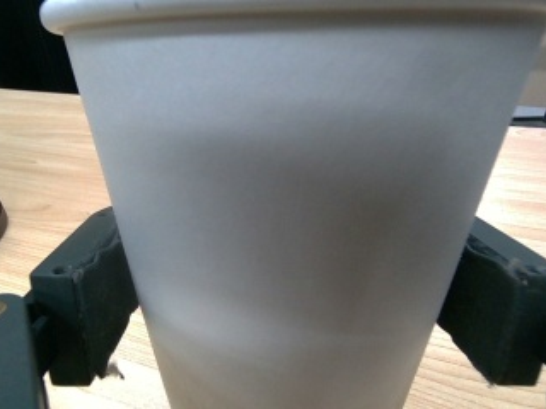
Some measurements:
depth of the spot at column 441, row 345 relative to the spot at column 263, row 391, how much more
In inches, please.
4.5
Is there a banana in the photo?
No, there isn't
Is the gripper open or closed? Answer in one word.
Open
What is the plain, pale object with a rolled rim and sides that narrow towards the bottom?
A paper cup
